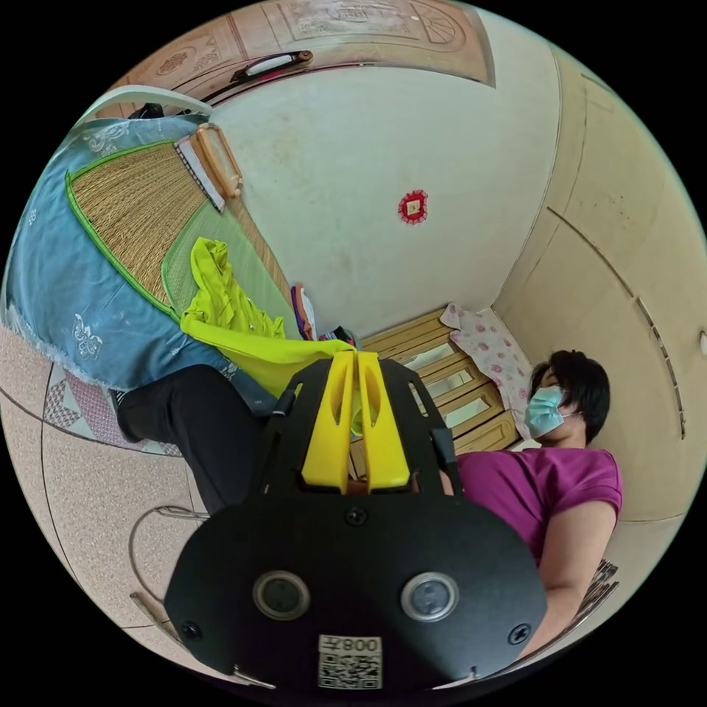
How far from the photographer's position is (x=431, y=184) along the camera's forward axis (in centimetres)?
138.3

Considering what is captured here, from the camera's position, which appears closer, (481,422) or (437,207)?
(437,207)

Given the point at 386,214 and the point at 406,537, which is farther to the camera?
the point at 386,214

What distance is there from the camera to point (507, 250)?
2.332m

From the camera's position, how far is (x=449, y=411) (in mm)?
2619

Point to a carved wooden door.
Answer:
(353, 29)

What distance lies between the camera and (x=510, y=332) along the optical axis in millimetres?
3391

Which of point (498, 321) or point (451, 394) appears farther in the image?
point (498, 321)

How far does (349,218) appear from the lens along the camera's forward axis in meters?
1.541

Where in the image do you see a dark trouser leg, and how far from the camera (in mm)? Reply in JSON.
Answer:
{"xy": [199, 427], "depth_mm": 395}

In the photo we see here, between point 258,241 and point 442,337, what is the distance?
2704 mm

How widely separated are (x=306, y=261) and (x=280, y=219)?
50.0 centimetres

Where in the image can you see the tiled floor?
[81,501]

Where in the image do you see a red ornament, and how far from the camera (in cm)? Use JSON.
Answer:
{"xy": [414, 208], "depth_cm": 157.8}

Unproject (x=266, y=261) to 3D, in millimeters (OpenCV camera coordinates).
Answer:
(-668, -729, 1355)

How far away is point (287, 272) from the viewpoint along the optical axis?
72.21 inches

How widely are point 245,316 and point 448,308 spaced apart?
9.994ft

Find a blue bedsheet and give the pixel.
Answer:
(67, 294)

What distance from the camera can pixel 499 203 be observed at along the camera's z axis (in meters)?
1.626

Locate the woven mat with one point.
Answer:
(132, 199)

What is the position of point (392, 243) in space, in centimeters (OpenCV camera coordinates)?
(37.5, -118.3, 189.3)

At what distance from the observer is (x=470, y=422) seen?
8.113ft

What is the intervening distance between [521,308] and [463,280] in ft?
4.433
